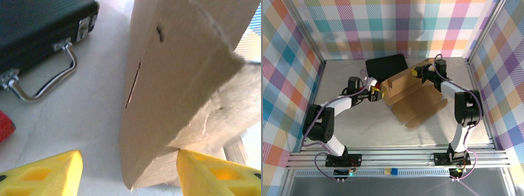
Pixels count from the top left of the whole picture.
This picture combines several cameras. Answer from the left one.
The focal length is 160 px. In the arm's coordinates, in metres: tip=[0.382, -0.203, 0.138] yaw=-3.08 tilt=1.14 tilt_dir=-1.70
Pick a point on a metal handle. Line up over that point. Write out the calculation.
Metal handle: pixel (53, 81)
Going straight down, the gripper lands at: (89, 188)
Gap right in the image ≈ -0.070 m
Gap up in the image ≈ 0.125 m
Image right, in the arm's axes = (cos(yaw), sin(yaw)) = (cos(-3.08), sin(-3.08)) = (-0.998, -0.062)
Image up, in the arm's axes = (-sin(yaw), cos(yaw)) = (0.062, -0.998)
Move = gap right · image right + gap up · image up = -0.070 · (-0.998, -0.062) + 0.125 · (0.062, -0.998) = (0.078, -0.120) m
Goal = tip + move = (0.382, -0.203) + (0.078, -0.120) = (0.460, -0.323) m
Length of the move = √(0.078² + (-0.120)²) = 0.143 m
Lined up to begin with (within 0.02 m)? 0.143 ≥ 0.02, so no
